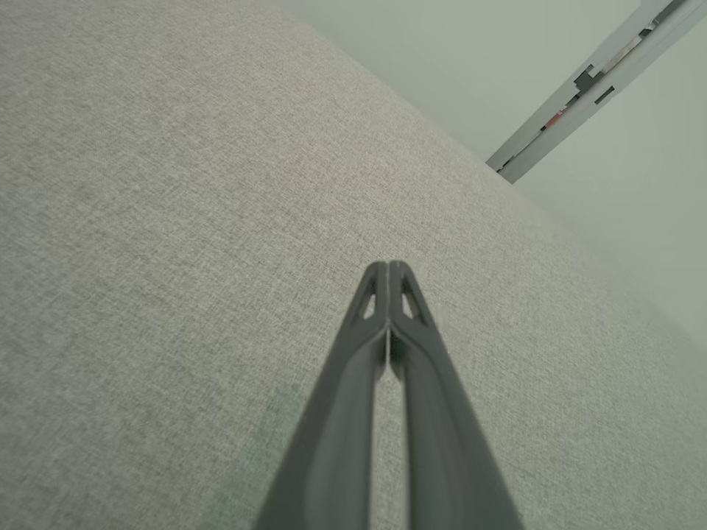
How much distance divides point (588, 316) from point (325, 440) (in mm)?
321

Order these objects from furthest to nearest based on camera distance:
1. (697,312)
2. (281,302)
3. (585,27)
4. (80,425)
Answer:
(697,312), (585,27), (281,302), (80,425)

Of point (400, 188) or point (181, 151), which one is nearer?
point (181, 151)

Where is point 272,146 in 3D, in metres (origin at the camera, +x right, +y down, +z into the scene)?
(-0.049, -0.072, 0.219)

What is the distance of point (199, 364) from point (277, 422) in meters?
0.04

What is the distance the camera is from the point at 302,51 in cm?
31.7

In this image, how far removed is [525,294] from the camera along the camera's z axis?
26.8 centimetres

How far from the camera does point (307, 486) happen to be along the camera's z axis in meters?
0.05

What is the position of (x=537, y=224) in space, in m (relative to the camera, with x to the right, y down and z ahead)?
(0.197, -0.044, 0.367)

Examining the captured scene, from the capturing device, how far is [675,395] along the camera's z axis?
0.31 metres

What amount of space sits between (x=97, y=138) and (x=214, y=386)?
0.13 m

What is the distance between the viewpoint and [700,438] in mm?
288

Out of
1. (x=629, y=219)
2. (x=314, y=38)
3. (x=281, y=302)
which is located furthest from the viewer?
(x=629, y=219)

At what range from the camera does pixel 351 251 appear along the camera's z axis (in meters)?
0.20

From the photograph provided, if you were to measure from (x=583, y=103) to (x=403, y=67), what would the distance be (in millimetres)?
320

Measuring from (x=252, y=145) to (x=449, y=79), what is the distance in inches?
20.93

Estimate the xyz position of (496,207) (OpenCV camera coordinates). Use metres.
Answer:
(0.137, -0.056, 0.333)

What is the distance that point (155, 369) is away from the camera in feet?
0.44

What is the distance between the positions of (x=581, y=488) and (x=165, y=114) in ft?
1.02

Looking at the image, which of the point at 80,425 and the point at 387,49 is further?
the point at 387,49

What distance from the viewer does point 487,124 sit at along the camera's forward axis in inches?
25.50

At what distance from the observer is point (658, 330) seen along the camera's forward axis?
14.85 inches

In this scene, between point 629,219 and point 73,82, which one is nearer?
point 73,82
